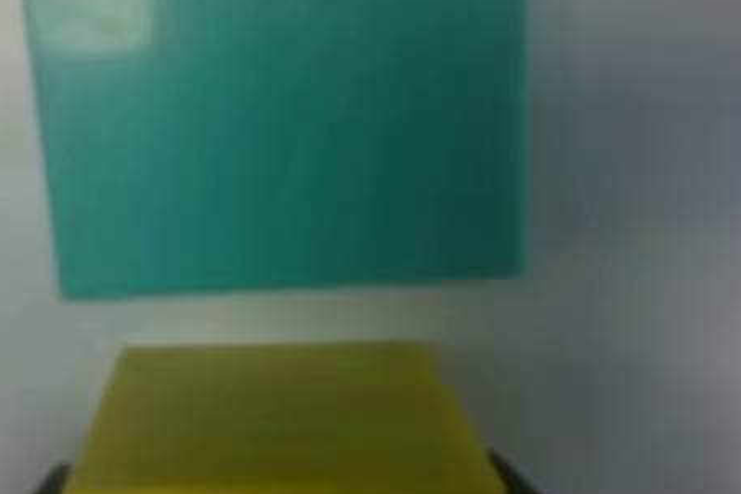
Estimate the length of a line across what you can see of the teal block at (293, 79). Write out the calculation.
Real size ≈ 5.4 cm
Opposite edges: (35, 79), (522, 79)
Apparent size = 522 − 35 = 487 px
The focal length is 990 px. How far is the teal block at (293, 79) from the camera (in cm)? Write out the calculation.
Depth = focal length × real size ÷ apparent size = 990 × 5.4 ÷ 487 = 11.0 cm
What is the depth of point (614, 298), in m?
0.117
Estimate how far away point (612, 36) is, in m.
0.109
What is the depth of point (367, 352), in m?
0.120
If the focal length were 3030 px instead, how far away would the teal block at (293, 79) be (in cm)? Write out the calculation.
Depth = focal length × real size ÷ apparent size = 3030 × 5.4 ÷ 487 = 33.6 cm
